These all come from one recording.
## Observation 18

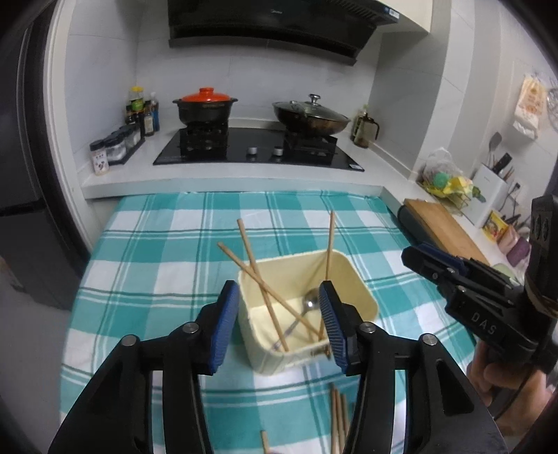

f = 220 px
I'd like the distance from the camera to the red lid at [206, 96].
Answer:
0.621 m
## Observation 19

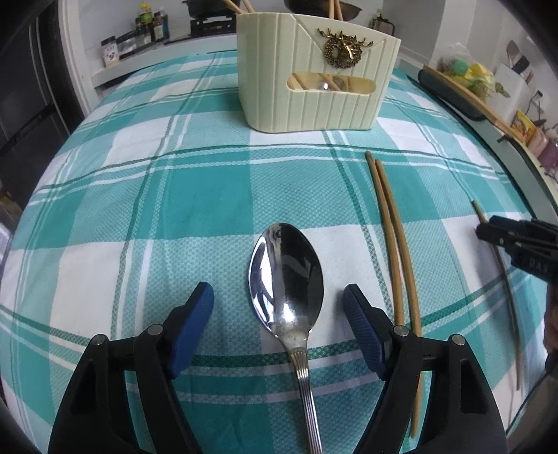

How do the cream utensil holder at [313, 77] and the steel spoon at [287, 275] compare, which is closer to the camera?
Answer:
the steel spoon
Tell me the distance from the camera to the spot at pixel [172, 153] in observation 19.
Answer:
0.182 m
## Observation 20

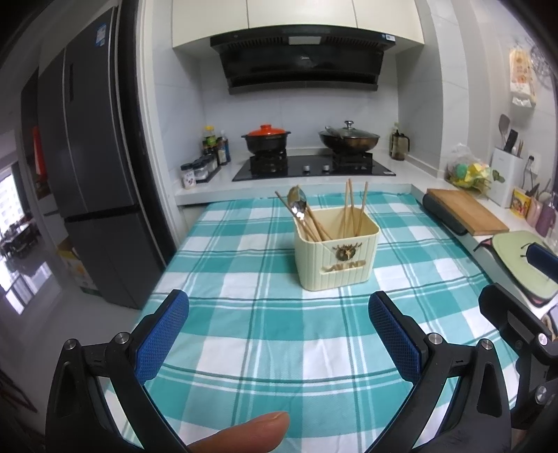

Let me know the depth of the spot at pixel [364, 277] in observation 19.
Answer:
0.125 m
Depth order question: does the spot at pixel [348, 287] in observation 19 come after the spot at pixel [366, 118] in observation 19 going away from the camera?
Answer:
no
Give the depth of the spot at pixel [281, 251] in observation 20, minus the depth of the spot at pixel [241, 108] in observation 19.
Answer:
0.320 m
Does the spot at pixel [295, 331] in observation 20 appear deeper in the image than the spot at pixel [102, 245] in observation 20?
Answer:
no
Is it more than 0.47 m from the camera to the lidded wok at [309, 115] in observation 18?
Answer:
yes
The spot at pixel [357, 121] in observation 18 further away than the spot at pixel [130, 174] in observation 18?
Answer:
yes
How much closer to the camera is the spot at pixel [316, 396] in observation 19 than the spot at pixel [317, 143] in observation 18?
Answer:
0.714 m
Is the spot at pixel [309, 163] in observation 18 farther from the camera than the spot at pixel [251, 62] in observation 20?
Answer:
no
